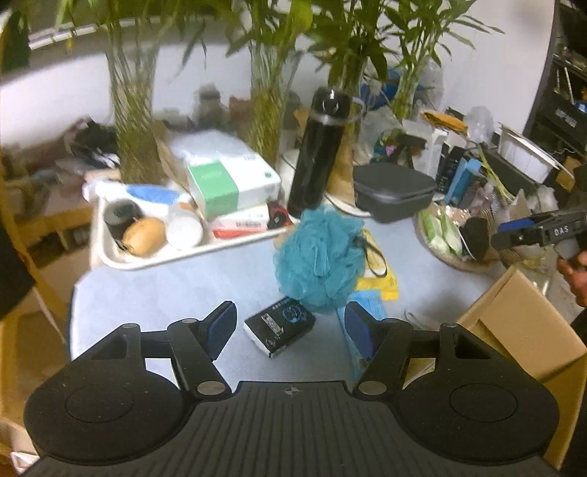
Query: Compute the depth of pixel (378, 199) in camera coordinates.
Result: 49 cm
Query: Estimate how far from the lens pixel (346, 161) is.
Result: 49 cm
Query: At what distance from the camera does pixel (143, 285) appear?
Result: 32 cm
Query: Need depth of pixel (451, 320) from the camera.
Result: 38 cm
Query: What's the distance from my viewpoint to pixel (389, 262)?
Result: 46 cm
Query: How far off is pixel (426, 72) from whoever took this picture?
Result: 108 cm
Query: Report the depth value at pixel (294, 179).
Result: 47 cm
